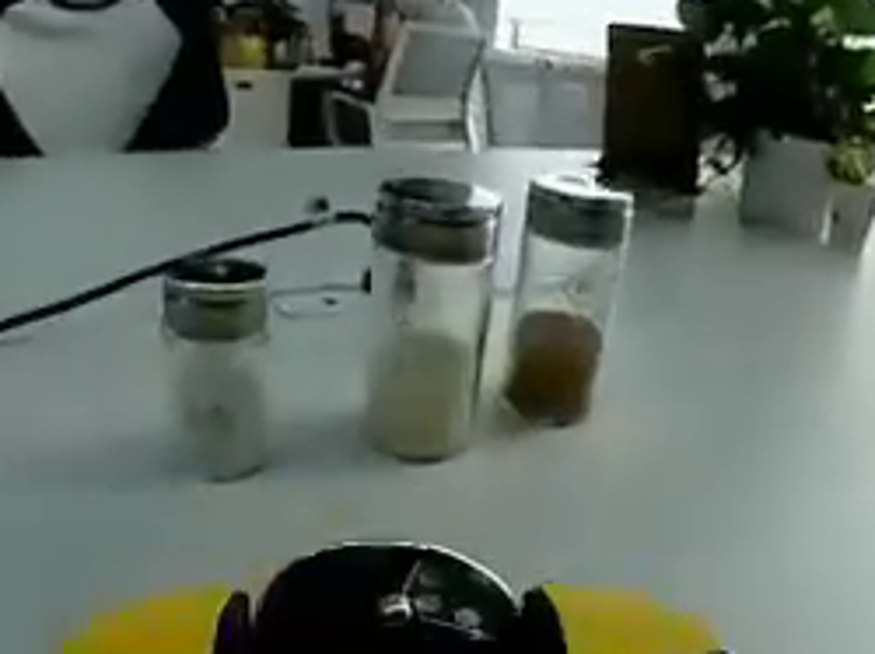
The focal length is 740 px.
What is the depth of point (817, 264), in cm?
77.4
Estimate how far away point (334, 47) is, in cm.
330.0
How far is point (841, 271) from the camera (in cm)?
76.3
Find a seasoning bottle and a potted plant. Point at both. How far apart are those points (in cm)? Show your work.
Seasoning bottle: pixel (575, 222), depth ~ 35.2 cm
Potted plant: pixel (810, 68), depth ~ 81.4 cm
Difference in the image plane ~ 50.5 cm
Depth difference = 81.4 - 35.2 = 46.2 cm
Distance = sqrt(difference in the image plane**2 + depth difference**2) = sqrt(50.5**2 + 46.2**2) = 68.4 cm
